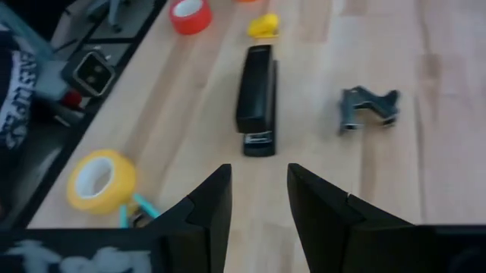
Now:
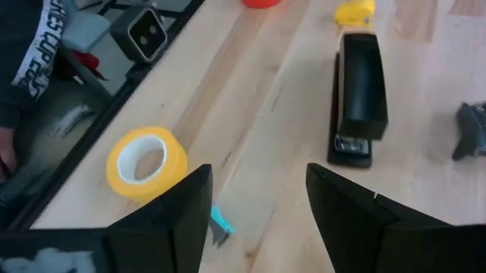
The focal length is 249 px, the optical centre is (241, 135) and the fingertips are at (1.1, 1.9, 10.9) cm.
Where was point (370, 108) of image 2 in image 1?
[257, 107]
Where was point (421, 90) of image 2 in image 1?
[317, 83]
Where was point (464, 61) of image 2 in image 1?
[349, 55]
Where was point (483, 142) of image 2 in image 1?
[351, 118]
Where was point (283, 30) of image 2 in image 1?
[209, 50]
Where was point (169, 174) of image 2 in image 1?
[116, 185]
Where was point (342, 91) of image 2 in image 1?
[239, 97]
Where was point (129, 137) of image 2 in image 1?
[84, 162]
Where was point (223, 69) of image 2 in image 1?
[162, 92]
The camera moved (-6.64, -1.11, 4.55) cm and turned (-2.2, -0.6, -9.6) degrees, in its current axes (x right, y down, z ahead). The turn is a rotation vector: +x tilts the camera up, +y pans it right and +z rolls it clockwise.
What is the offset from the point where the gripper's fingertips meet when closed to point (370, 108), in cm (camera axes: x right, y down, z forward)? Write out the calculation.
Same point in image 1: (257, 107)
Lens distortion: small
Corrected for the turn = (257, 107) rotated by (2.2, 0.6, 9.6) degrees = (265, 101)
Disparity in x = 265 − 370 = -105 px
Pixels from centre = 265 − 241 = 24 px
Depth = (focal length × move right − pixels from centre × move ahead) / disparity = (249 × (-6.64) − 24 × 4.55) / (-105) = (-1653.36 − 109.2) / (-105) = -1762.56 / (-105) = 16.8 cm
Right of the camera = (x − centre x) × depth / focal length = (370 − 241) × 16.8 / 249 = 8.7 cm
Down from the camera = (y − centre y) × depth / focal length = (108 − 135) × 16.8 / 249 = -1.8 cm
From the fingertips = (right, down, depth) − fingertips = (8.7, -1.8, 16.8) − (1.1, 1.9, 10.9) = (7.6, -3.7, 5.9) cm
Between the fingers? no
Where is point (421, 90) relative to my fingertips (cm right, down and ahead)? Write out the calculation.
Same point in image 1: (317, 83)
Lens distortion: small
Corrected for the turn = (317, 83) rotated by (2.2, 0.6, 9.6) degrees = (329, 87)
Disparity in x = 329 − 421 = -92 px
Pixels from centre = 329 − 241 = 88 px
Depth = (focal length × move right − pixels from centre × move ahead) / disparity = (249 × (-6.64) − 88 × 4.55) / (-92) = (-1653.36 − 400.4) / (-92) = -2053.76 / (-92) = 22.3 cm
Right of the camera ≈ 16.4 cm
Down from the camera ≈ -4.1 cm
From the fingertips = (right, down, depth) − fingertips = (16.4, -4.1, 22.3) − (1.1, 1.9, 10.9) = (15.3, -6.0, 11.4) cm
Between the fingers? no
